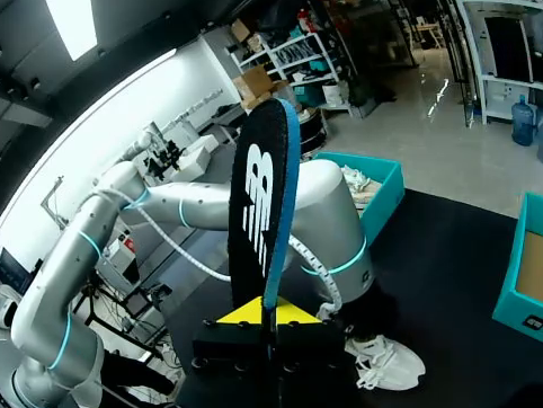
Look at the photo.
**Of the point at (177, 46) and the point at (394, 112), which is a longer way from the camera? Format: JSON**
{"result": "point at (177, 46)"}

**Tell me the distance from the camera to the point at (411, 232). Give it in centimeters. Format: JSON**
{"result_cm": 62}

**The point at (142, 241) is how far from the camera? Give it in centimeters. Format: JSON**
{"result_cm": 160}

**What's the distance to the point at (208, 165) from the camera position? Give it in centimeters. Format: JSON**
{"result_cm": 210}

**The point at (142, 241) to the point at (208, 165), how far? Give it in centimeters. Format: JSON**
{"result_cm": 91}

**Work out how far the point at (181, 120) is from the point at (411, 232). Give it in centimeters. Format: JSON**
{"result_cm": 384}

